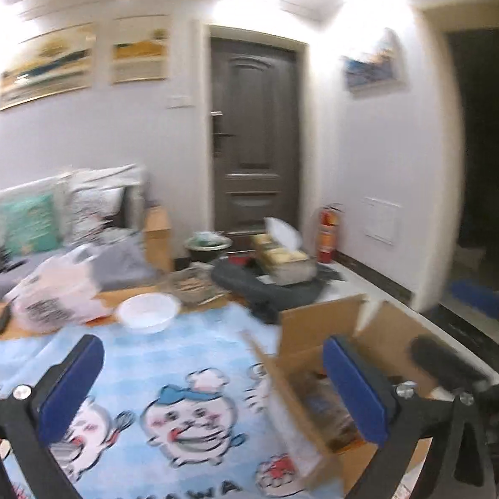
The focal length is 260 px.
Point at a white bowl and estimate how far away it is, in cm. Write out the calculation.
Location: (149, 311)
Edge pixels: (116, 319), (181, 307)
Size in pixels = sqrt((181 - 116)^2 + (319 - 307)^2) = 66 px
Physical size: about 14.6 cm
Depth = focal length * physical size / size in pixels = 260 * 14.6 / 66 = 57.5 cm
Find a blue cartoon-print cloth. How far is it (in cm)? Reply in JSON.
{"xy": [147, 381], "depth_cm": 40.8}
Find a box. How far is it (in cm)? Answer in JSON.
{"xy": [317, 342], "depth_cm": 30.9}
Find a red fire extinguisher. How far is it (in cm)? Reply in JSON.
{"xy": [328, 237], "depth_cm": 202.7}
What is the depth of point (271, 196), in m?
2.249
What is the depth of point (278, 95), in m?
1.928
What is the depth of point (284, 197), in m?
2.282
